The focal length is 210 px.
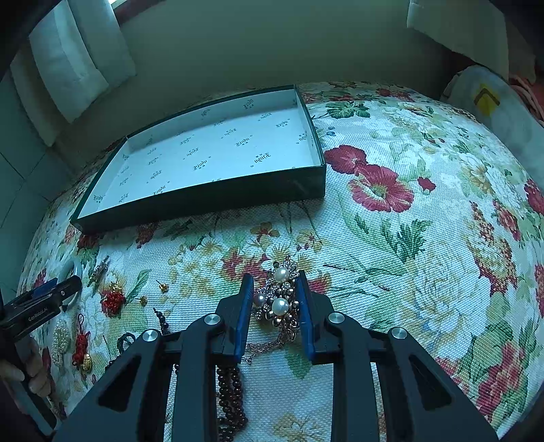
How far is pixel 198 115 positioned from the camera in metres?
0.293

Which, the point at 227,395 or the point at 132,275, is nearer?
the point at 227,395

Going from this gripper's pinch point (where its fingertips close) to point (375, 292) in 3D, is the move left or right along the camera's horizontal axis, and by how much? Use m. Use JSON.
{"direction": "right", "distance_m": 0.065}

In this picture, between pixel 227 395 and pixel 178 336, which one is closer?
pixel 178 336

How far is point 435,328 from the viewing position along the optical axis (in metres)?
0.096

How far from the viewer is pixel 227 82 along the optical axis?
0.445 meters

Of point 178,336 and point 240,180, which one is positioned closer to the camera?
point 178,336

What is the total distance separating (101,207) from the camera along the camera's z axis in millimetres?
238

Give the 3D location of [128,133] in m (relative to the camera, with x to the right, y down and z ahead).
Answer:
(-0.458, -0.296, 0.486)

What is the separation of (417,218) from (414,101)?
0.331m

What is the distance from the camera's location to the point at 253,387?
3.93 inches

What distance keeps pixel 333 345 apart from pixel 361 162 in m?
0.181

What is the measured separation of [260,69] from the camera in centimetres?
42.6

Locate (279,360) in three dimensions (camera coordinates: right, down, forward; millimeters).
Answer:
(3, 81, 109)

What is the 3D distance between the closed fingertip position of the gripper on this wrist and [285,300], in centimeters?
2.1

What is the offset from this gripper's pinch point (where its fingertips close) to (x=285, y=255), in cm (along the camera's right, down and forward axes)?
(0.7, -1.7, 2.0)

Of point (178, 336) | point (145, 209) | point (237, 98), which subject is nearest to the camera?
point (178, 336)

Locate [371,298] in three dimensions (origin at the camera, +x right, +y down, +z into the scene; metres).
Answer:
(0.063, 0.046, 0.120)

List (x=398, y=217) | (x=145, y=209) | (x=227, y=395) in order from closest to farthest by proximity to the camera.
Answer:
(x=227, y=395), (x=398, y=217), (x=145, y=209)

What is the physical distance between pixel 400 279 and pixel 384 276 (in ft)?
0.041

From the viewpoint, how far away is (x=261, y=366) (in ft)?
0.353

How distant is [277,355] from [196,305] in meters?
0.068

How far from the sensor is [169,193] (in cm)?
15.9

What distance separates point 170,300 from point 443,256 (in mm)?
217

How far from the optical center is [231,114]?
0.297 metres

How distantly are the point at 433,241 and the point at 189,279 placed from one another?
0.196m

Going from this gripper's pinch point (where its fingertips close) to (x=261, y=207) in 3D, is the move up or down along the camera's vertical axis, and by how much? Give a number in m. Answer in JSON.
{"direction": "up", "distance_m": 0.054}
